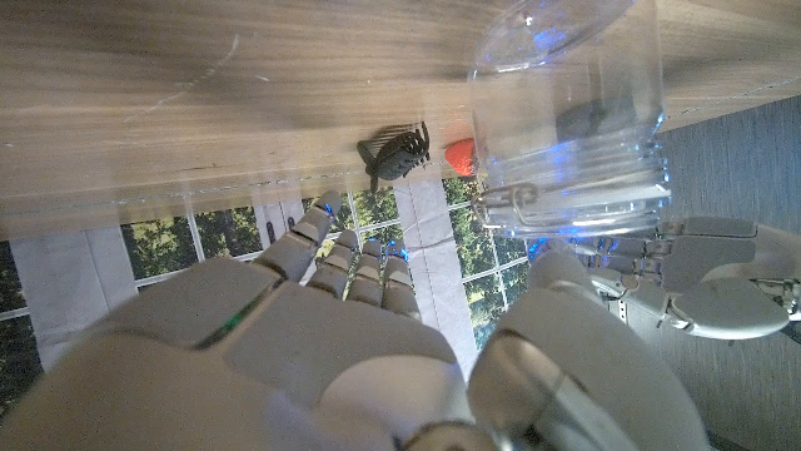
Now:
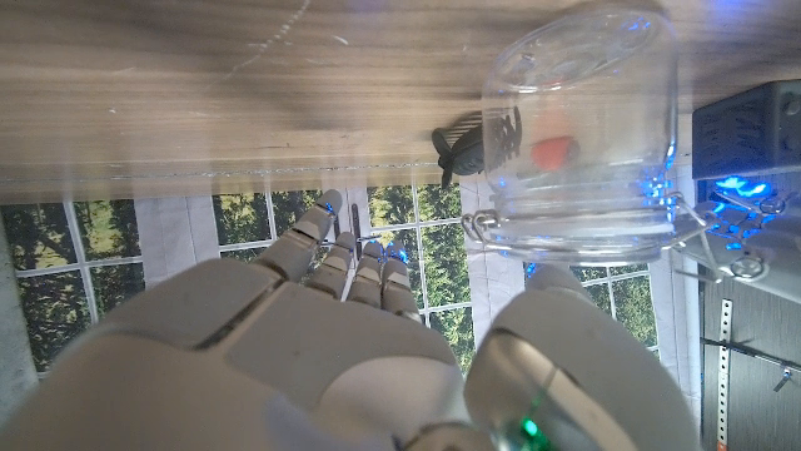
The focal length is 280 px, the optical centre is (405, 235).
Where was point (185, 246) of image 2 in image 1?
[90, 286]
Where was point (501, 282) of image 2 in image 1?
[440, 274]
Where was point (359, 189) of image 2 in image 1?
[294, 202]
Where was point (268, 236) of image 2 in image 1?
[196, 261]
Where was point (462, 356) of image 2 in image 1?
hidden
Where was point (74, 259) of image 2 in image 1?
out of view
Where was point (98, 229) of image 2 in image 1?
out of view
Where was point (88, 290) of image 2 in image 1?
out of view
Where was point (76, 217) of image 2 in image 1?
out of view
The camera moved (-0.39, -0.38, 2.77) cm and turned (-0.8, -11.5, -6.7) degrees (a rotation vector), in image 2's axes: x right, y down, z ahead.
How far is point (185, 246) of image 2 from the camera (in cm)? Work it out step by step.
Match in image 1: (90, 286)
Lens distortion: small
Without the rotation = (90, 286) rotated by (0.8, 11.5, 6.7) degrees = (193, 246)
Disparity in x = 193 - 185 = 8 px, too small to triangulate
Depth ≈ 60.8 cm
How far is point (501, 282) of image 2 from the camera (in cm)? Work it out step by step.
Match in image 1: (440, 274)
Lens distortion: small
Without the rotation = (440, 274) rotated by (0.8, 11.5, 6.7) degrees = (494, 279)
Disparity in x = 494 - 501 = -7 px, too small to triangulate
Depth ≈ 70.7 cm
